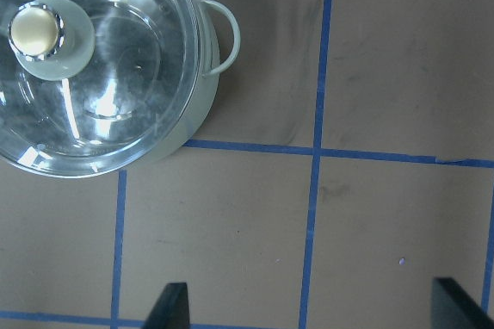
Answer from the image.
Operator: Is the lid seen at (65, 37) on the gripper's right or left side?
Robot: left
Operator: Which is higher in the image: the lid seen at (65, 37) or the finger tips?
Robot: the lid seen at (65, 37)
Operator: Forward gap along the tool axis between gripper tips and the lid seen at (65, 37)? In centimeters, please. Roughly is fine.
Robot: 17 cm
